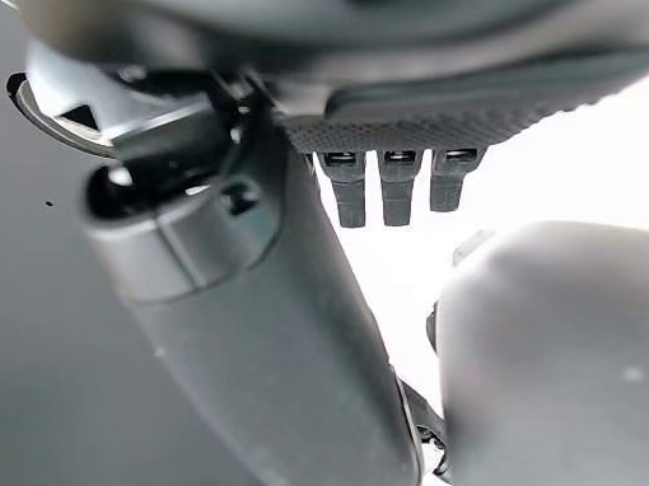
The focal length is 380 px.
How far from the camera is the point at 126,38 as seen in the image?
0.053 metres

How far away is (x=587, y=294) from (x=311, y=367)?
73mm

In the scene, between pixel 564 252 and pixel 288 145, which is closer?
pixel 288 145

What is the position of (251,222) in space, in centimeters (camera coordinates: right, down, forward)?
(-1.1, -0.3, 5.9)

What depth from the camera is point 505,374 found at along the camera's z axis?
7.6 cm

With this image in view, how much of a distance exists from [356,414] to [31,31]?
0.265 feet

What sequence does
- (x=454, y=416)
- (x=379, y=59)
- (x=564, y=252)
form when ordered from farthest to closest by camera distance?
(x=564, y=252), (x=454, y=416), (x=379, y=59)

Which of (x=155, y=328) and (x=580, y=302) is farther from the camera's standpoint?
(x=580, y=302)

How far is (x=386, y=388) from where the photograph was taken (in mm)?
80

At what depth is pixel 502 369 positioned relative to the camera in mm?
77

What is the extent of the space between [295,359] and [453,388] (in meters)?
0.040

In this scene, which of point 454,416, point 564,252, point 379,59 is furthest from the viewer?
point 564,252

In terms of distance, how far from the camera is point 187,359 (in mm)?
65

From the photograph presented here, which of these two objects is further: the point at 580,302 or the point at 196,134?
the point at 580,302

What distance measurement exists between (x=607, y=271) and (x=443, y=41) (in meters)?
0.083

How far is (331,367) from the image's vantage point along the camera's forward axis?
7.0cm

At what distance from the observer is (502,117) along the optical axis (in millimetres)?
70

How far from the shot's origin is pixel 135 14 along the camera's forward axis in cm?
4.9

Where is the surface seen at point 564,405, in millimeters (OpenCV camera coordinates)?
(43, 29, 65)

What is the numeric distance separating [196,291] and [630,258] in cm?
10.8

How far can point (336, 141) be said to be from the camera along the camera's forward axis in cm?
8.4

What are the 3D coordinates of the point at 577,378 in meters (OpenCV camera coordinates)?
(0.047, 0.025, 0.068)
